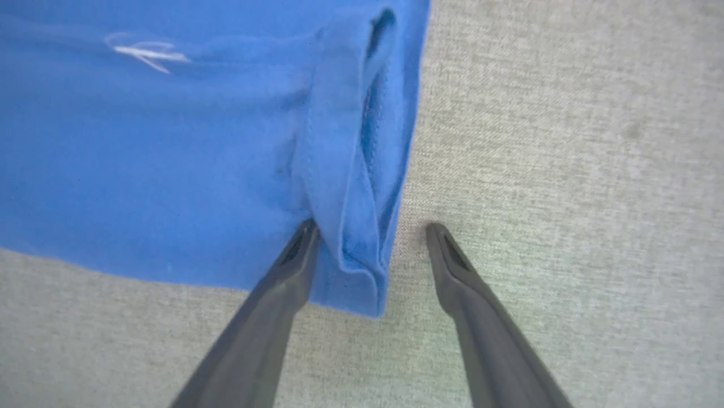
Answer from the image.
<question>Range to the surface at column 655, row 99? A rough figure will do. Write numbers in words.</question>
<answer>nine centimetres</answer>
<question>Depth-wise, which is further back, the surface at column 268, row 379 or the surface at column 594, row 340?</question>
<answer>the surface at column 594, row 340</answer>
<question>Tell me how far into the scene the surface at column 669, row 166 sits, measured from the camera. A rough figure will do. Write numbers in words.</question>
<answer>nine centimetres</answer>
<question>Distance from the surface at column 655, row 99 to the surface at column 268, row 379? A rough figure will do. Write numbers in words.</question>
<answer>fourteen centimetres</answer>
